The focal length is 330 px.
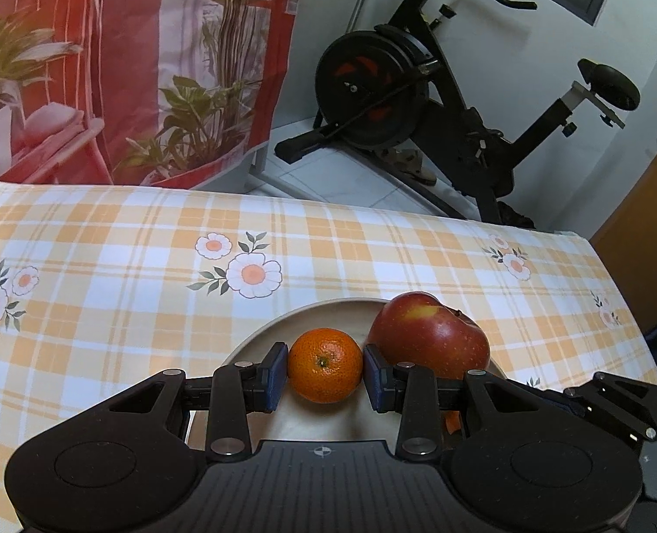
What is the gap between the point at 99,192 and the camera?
240 millimetres

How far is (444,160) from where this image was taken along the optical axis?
105.8cm

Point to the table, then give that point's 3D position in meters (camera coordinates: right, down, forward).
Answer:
(373,249), at (0.038, -0.014, 0.269)

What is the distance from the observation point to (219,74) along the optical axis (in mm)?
540

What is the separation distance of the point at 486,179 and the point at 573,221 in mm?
458

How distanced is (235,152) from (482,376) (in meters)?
0.780

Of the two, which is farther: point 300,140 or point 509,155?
point 300,140

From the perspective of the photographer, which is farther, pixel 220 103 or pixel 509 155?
pixel 509 155

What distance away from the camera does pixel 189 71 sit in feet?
1.546

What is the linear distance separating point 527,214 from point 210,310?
4.509 feet

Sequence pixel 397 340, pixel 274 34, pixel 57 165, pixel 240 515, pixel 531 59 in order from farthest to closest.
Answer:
pixel 531 59 > pixel 274 34 > pixel 57 165 > pixel 397 340 > pixel 240 515

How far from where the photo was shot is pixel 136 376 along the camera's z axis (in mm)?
154

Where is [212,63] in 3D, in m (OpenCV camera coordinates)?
(-0.218, -0.390, 0.507)

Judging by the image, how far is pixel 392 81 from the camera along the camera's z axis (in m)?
0.967

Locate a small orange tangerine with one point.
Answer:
(324, 365)

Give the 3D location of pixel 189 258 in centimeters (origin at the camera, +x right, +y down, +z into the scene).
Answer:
(-9.8, -0.6, 21.6)

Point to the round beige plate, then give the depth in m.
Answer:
(259, 333), 0.164 m

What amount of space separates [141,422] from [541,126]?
3.548 feet

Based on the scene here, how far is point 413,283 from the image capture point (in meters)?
0.256

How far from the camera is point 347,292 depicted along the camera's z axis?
0.233 meters
